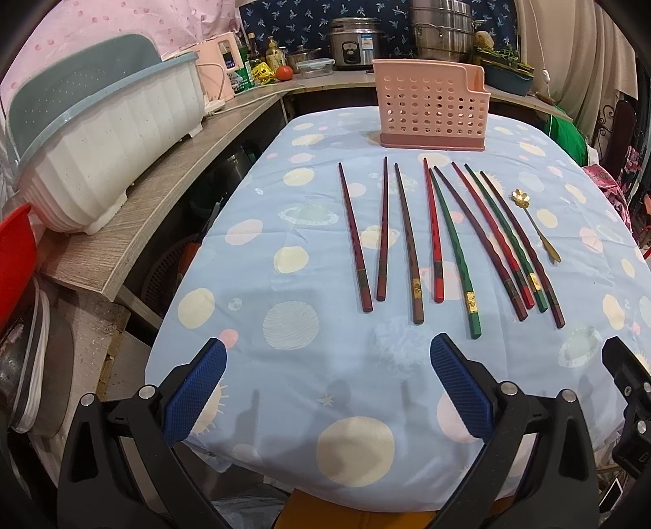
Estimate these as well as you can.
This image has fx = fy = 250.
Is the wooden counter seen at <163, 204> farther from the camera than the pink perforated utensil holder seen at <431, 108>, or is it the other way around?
The pink perforated utensil holder
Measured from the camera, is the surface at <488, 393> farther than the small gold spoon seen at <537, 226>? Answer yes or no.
No
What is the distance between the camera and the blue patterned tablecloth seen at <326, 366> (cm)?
17 centimeters
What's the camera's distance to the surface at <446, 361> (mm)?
93 millimeters
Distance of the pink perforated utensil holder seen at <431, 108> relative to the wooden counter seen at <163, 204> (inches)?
15 inches
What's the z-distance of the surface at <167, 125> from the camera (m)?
0.31 meters
